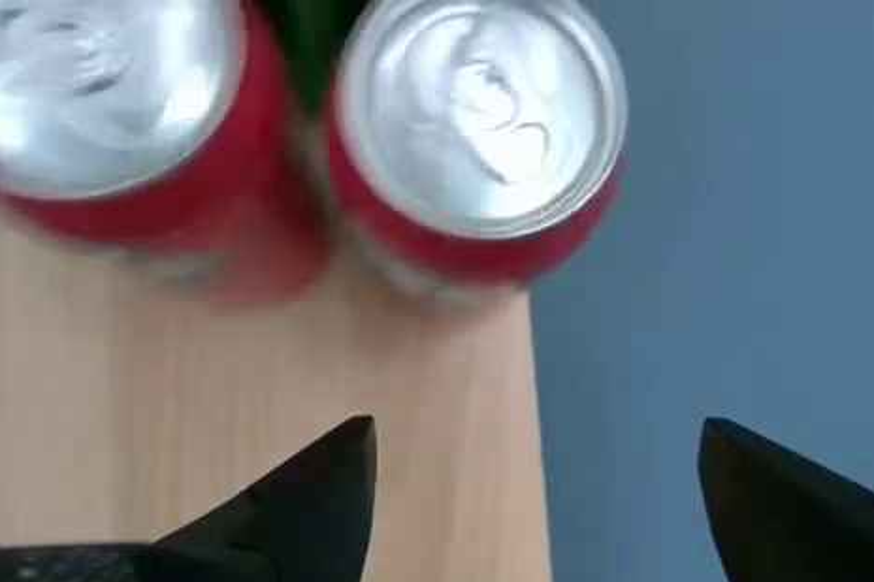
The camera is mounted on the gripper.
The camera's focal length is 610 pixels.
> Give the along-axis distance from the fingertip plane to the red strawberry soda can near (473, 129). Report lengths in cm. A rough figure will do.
2 cm.
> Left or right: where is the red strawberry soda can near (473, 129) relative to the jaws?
Left.
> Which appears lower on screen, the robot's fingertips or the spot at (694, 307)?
The robot's fingertips.
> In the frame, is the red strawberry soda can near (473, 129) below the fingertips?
No.
